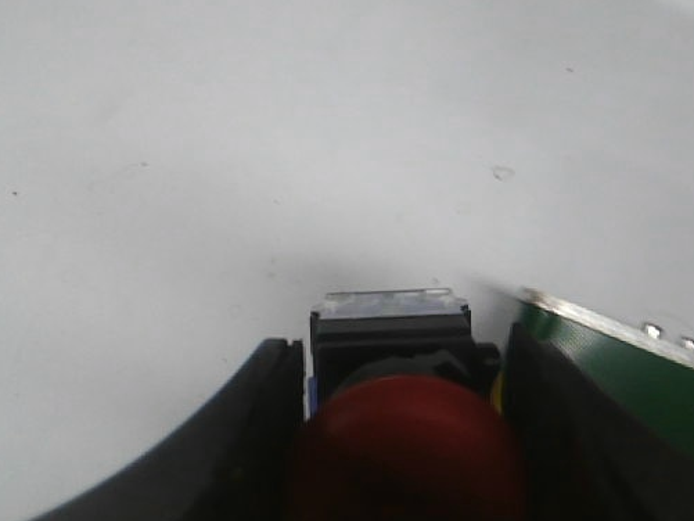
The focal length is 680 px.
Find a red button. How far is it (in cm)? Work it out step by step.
Location: (405, 481)
Opposite edges: (287, 483), (522, 483)
Size in the image = 522 − 287 = 235 px
Actual size ≈ 3.6 cm
Depth = focal length × actual size ÷ size in the image = 680 × 3.6 ÷ 235 = 10.4 cm
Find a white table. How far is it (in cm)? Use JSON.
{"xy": [238, 135], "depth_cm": 28.9}
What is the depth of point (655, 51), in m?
0.306
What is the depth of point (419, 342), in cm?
12.8
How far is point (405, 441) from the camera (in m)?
0.101
